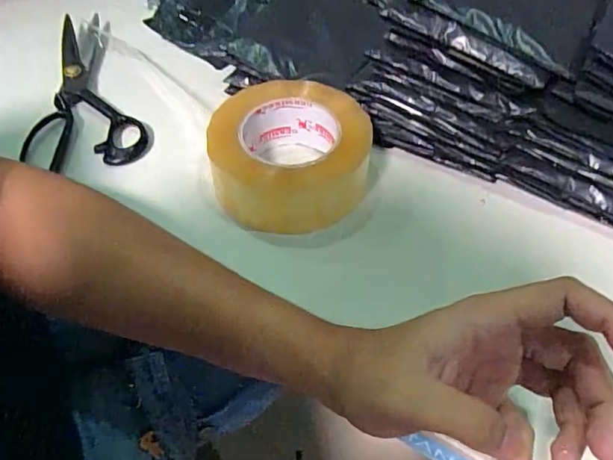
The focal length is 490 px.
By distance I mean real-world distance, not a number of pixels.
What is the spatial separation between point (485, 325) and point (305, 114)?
255 mm

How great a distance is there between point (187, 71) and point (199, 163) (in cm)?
14.0

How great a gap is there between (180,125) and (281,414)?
73.8 cm

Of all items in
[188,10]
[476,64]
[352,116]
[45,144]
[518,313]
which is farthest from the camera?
[188,10]

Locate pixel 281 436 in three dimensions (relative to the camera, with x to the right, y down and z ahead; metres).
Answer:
(-0.052, 0.420, 1.008)

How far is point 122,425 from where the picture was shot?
0.463 meters

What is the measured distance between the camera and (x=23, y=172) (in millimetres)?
330

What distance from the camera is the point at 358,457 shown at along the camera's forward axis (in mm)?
976

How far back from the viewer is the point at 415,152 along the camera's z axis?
44.0 centimetres

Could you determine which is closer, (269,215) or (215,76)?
(269,215)

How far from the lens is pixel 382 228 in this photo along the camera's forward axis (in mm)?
393

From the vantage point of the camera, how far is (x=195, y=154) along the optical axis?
448mm

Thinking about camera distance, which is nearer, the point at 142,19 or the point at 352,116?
the point at 352,116

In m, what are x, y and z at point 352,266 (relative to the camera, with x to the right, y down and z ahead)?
(0.035, 0.028, 0.377)

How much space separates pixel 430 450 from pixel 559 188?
222 mm

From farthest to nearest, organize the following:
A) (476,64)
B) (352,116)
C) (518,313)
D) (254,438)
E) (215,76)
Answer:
(254,438), (215,76), (352,116), (476,64), (518,313)

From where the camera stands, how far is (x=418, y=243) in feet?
1.287

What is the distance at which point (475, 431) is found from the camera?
20.9 cm

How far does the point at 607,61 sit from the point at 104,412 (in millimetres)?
491

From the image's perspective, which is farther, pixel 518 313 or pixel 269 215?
pixel 269 215

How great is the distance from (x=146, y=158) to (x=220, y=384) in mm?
242

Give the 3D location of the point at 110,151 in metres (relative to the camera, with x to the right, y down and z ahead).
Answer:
(-0.171, -0.068, 0.434)

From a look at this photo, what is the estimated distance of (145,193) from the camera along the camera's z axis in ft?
1.379
